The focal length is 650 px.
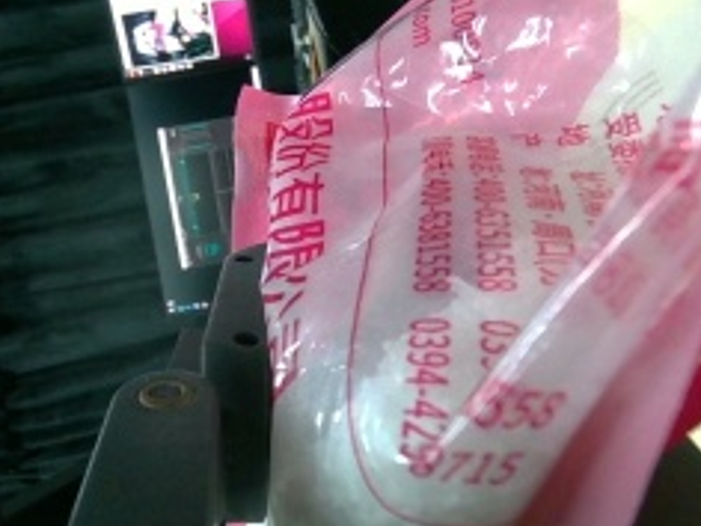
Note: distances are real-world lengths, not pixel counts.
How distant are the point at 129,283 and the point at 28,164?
2.526ft

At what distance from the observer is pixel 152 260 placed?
3.082 m

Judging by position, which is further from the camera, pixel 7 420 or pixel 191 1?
pixel 7 420

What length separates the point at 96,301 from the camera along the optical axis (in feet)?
10.383

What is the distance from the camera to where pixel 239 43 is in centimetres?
261.8

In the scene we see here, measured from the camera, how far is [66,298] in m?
3.182

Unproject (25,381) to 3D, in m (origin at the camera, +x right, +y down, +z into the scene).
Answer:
(-1.711, 0.623, 3.241)

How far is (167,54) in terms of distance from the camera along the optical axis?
2.629 meters

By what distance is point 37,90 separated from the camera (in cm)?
304.3

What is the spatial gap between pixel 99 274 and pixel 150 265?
0.929ft

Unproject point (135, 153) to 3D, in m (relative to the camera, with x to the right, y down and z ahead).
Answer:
(-1.016, -0.516, 2.996)

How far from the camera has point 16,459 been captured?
10.843ft

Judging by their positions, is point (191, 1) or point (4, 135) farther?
point (4, 135)

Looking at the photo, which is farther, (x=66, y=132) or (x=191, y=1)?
(x=66, y=132)

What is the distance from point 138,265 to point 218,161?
0.774 metres

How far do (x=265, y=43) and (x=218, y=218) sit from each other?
73.6cm

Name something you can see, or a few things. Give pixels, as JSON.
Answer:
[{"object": "bag", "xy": [447, 239]}]

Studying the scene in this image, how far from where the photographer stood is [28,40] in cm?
299.0
